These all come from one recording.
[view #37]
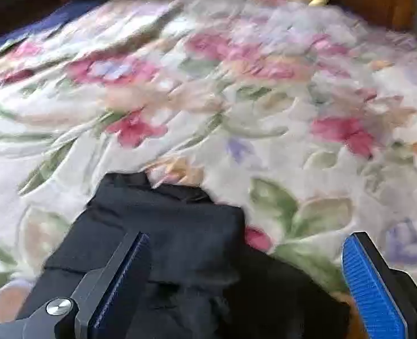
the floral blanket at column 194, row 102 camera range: 0.675 m
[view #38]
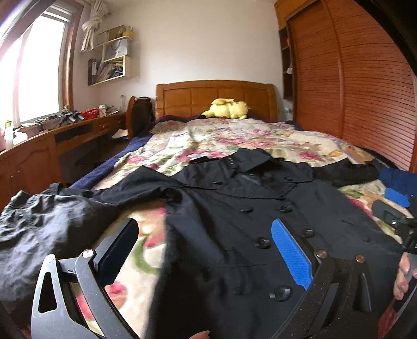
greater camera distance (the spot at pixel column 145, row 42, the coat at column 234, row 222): the spot at pixel column 145, row 42
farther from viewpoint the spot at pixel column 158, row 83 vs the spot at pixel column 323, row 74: the spot at pixel column 158, row 83
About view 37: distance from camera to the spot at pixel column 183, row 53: 0.883 m
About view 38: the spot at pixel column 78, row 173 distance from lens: 1.034 m
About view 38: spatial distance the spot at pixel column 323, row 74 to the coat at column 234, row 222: 1.414 m
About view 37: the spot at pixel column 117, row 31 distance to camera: 0.997 m
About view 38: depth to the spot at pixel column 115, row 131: 1.464 m
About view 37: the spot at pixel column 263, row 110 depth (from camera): 0.668 m
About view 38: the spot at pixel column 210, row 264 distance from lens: 0.198 m
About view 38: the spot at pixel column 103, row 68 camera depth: 1.284 m
